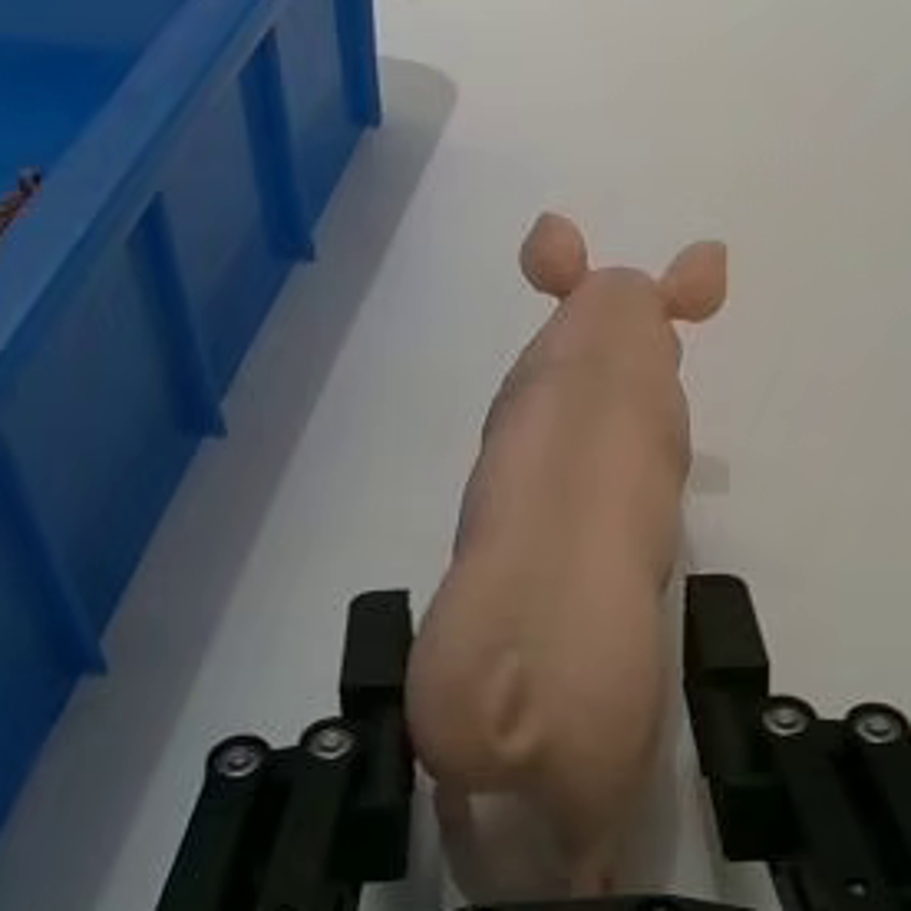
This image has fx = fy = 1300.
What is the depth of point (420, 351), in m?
0.24
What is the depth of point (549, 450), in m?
0.17
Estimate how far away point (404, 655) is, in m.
0.16
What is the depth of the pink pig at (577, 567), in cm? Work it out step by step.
Physical size ≈ 2.7 cm
Endpoints: (453, 547), (674, 584)
Apparent size = √((674 - 453)² + (584 - 547)²) = 224 px
Distance from the camera = focal length · physical size / apparent size = 1300 · 2.7 / 224 = 15.7 cm
